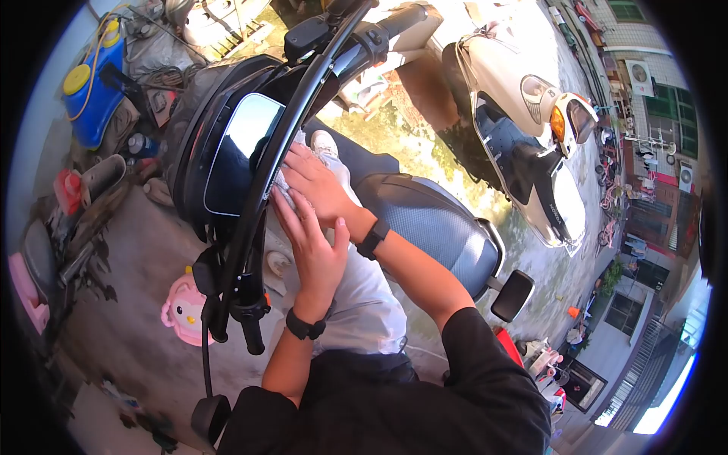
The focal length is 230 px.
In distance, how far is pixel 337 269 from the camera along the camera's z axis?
0.32 m

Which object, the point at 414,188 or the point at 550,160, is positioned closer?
the point at 414,188

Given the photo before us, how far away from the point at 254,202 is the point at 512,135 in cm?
181.9

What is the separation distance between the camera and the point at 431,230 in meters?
0.72

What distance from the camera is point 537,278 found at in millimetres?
2521

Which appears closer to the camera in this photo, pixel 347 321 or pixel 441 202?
pixel 347 321

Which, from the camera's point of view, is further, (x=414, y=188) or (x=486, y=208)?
(x=486, y=208)

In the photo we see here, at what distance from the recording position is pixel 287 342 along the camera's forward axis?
12.47 inches

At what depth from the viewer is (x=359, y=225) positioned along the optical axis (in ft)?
1.14

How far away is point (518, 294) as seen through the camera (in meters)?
0.81

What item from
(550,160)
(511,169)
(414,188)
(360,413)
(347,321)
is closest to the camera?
(360,413)

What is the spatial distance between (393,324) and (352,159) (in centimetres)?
72.4

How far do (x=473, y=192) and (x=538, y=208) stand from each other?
0.55 m

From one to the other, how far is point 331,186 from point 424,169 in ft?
4.23

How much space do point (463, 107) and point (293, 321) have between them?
70.63 inches

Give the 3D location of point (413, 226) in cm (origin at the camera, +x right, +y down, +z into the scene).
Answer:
(16.2, -1.1, 70.0)

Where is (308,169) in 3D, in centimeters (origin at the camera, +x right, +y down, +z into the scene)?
(-7.0, -8.3, 30.6)

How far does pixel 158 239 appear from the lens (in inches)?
36.63

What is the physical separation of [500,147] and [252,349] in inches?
69.91

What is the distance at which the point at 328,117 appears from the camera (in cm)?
121.4

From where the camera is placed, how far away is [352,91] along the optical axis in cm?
114.5

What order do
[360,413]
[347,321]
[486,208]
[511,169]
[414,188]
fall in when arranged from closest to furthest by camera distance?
[360,413] → [347,321] → [414,188] → [511,169] → [486,208]

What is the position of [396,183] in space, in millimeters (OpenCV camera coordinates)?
(116, -147, 727)
